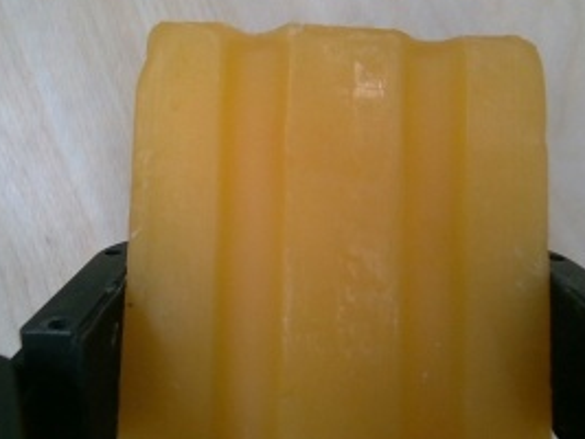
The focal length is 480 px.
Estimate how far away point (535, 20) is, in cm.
13.7
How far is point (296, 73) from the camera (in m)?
0.075
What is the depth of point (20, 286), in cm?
12.3
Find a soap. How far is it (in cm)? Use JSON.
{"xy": [334, 369], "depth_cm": 7.2}
